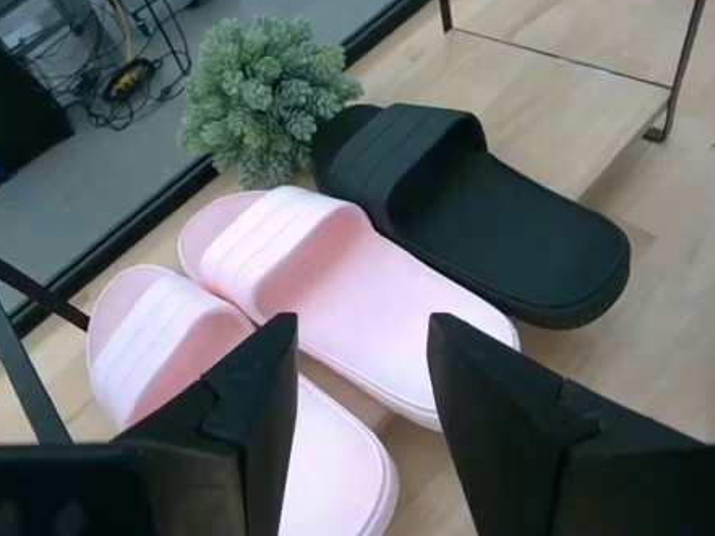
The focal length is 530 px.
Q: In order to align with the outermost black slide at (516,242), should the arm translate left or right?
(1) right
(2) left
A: (1) right
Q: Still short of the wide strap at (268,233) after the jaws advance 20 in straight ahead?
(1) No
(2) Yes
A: (1) No
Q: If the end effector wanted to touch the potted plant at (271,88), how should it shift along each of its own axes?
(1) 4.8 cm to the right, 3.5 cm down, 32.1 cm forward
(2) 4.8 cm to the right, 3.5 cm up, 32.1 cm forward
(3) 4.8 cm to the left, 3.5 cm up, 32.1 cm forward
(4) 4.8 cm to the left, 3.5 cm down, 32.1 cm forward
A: (3) 4.8 cm to the left, 3.5 cm up, 32.1 cm forward
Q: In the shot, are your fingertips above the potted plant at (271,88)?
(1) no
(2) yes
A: (1) no
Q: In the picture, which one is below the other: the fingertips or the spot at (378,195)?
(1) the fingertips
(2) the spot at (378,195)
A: (1) the fingertips
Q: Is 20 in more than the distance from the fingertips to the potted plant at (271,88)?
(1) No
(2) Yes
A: (2) Yes
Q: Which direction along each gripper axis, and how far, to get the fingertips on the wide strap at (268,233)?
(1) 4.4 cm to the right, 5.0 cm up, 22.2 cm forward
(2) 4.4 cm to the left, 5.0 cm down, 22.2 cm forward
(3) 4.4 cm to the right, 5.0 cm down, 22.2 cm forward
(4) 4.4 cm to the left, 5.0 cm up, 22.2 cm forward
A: (2) 4.4 cm to the left, 5.0 cm down, 22.2 cm forward
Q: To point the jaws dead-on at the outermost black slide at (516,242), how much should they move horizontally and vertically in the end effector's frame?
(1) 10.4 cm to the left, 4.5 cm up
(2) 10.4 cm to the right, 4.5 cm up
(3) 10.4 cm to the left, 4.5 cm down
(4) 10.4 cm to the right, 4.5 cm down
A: (4) 10.4 cm to the right, 4.5 cm down
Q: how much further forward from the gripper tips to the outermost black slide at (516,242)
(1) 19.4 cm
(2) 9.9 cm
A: (1) 19.4 cm
